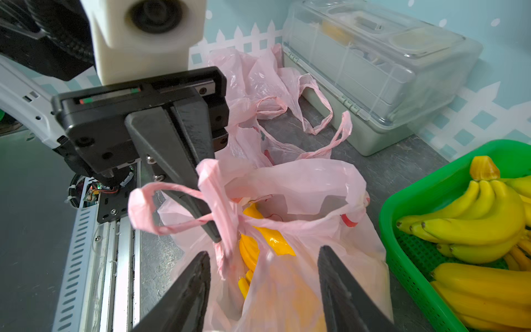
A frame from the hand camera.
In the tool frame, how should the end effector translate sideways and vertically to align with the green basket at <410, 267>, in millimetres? To center the green basket at <410, 267> on the tool axis, the gripper moves 193 millimeters to the right and 137 millimeters down.
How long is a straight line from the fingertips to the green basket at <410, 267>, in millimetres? I'd put it at 256 millimeters.
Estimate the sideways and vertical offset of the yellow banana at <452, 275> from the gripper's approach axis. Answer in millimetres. Go 250 millimeters to the right and 148 millimeters down.
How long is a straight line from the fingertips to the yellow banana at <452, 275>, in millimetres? I'd put it at 306 millimeters.
